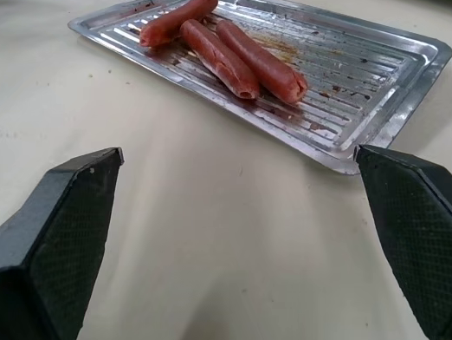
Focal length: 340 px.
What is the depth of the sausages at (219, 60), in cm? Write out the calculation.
Physical size ≈ 1.7 cm
Endpoints: (210, 70), (231, 49)
Size in pixels = sqrt((231 - 210)^2 + (70 - 49)^2) = 30 px
Distance = focal length * physical size / size in pixels = 340 * 1.7 / 30 = 19.3 cm
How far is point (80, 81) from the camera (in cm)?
20.9
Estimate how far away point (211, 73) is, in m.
0.207
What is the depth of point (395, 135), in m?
0.152
